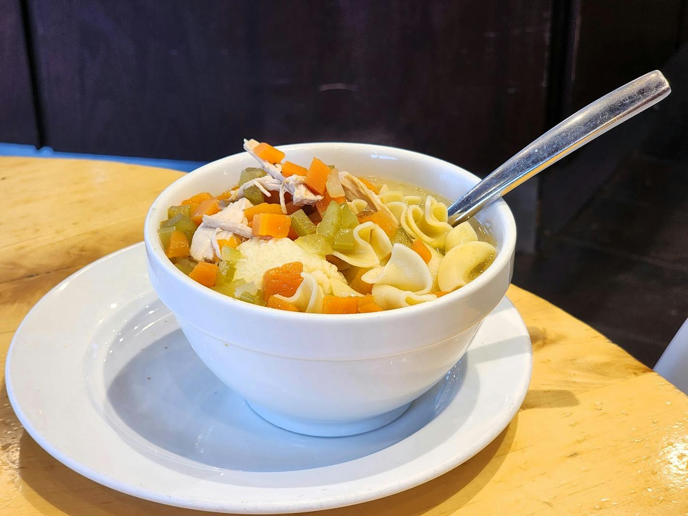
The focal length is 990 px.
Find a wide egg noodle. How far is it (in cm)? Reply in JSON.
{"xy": [402, 272], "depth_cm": 36.8}
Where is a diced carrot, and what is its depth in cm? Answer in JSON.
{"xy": [282, 280], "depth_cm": 35.4}
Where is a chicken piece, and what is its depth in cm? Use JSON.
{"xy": [362, 193], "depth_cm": 41.4}
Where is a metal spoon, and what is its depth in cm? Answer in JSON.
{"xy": [562, 140], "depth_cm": 38.1}
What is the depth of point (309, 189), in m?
0.40
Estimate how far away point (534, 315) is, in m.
0.43
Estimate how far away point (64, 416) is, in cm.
35.1
